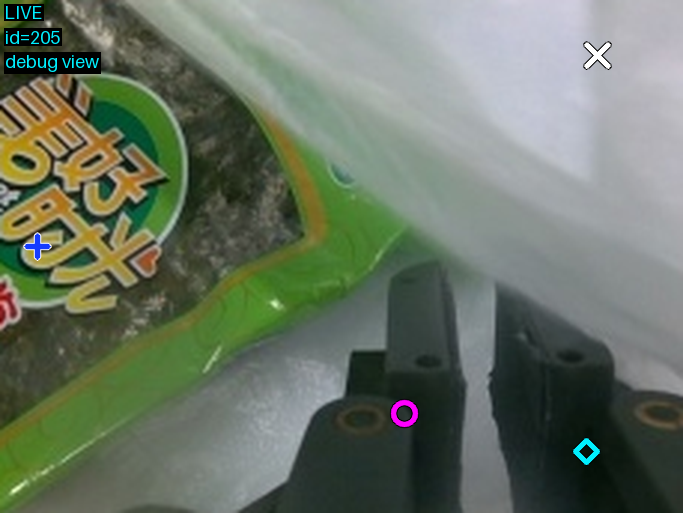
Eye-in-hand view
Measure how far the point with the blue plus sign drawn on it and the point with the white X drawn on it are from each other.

12.2cm

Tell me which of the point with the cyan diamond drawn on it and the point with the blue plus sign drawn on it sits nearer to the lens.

the point with the cyan diamond drawn on it

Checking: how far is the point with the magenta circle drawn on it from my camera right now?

6.9cm

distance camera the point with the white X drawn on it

13.9cm

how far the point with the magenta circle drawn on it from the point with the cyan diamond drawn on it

2.2cm

